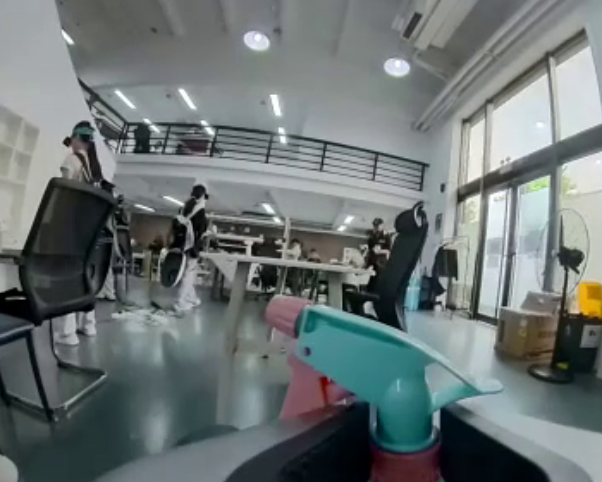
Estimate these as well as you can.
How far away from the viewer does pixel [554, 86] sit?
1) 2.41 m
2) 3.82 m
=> 1
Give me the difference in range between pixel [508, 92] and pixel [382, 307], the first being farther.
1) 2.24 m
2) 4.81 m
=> 1
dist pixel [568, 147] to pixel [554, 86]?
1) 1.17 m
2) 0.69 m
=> 1
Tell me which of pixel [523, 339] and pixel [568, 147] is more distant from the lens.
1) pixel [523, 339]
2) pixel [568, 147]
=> 2
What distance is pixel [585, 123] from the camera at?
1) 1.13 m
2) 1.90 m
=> 2
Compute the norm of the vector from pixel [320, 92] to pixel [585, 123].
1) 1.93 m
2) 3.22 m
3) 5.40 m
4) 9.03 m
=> 3
